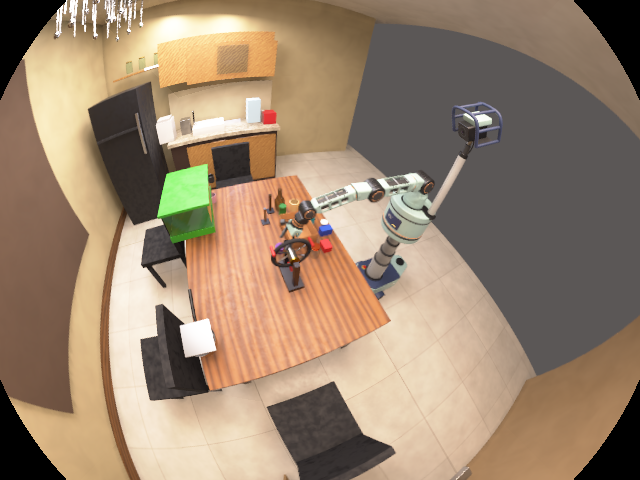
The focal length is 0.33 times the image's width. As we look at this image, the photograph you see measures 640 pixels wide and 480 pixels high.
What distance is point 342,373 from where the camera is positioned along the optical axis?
5.112 feet

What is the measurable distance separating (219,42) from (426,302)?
4.01 m

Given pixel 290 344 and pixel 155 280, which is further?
pixel 155 280

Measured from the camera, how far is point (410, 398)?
4.653ft

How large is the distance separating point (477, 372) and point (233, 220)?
294.9 centimetres

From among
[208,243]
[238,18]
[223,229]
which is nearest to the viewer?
[208,243]

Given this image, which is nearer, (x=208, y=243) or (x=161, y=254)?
(x=208, y=243)

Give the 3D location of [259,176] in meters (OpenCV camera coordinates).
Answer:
(-0.937, -0.984, 3.067)

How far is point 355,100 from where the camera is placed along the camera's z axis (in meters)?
3.48

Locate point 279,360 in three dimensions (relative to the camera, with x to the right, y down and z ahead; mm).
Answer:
(-207, 617, 942)

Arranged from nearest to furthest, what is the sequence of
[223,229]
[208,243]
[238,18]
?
1. [208,243]
2. [223,229]
3. [238,18]

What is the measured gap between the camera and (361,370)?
62.60 inches

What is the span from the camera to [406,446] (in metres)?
1.09

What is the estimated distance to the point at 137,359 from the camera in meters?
1.21

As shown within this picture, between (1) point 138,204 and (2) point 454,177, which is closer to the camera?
(2) point 454,177

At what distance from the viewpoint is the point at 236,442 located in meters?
1.01

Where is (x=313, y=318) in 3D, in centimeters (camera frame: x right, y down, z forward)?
(-3.7, 44.2, 112.8)

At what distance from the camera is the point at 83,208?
122.0 centimetres

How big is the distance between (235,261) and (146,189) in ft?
6.42

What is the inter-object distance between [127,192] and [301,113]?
121.20 inches

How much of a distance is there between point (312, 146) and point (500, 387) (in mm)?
5037

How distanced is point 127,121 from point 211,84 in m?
1.50

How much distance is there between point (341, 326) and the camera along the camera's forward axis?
3.667 feet
